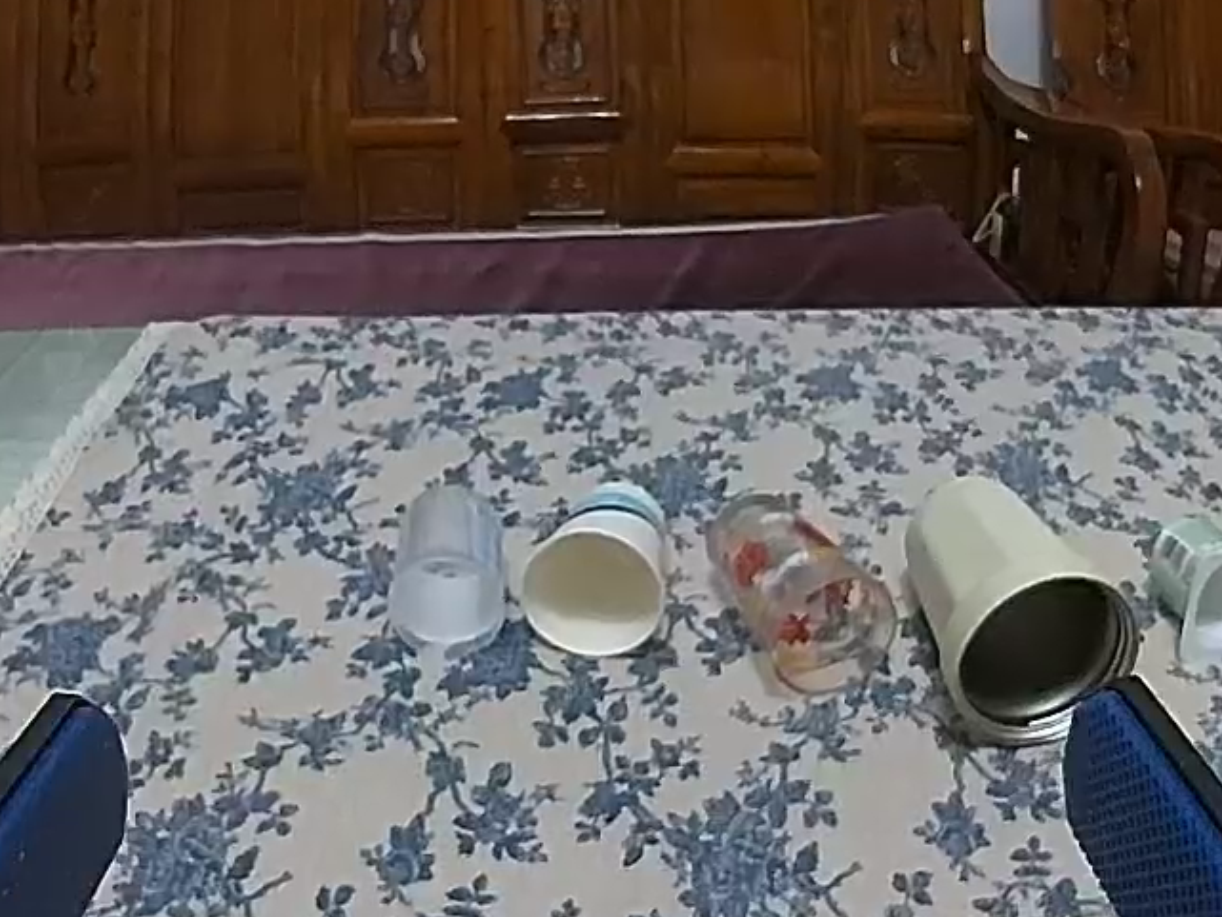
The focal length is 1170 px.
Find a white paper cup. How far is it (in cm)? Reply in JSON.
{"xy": [595, 582], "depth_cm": 57.2}
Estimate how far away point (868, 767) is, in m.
0.497
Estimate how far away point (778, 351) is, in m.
0.925
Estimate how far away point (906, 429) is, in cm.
80.1
